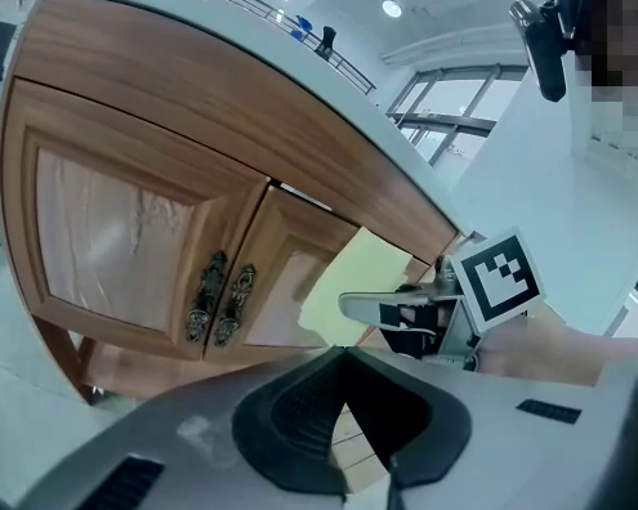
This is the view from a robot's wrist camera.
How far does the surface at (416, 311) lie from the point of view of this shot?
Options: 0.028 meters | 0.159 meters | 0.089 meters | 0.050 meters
0.159 meters
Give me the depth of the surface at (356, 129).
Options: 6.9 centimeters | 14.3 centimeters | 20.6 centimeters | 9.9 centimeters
14.3 centimeters
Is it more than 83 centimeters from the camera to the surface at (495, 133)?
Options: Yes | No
Yes
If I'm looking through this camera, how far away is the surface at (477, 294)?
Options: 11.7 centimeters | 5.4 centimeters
11.7 centimeters
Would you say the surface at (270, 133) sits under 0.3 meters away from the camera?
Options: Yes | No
Yes
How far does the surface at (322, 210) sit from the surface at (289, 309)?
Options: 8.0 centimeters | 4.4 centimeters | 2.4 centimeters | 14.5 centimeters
14.5 centimeters
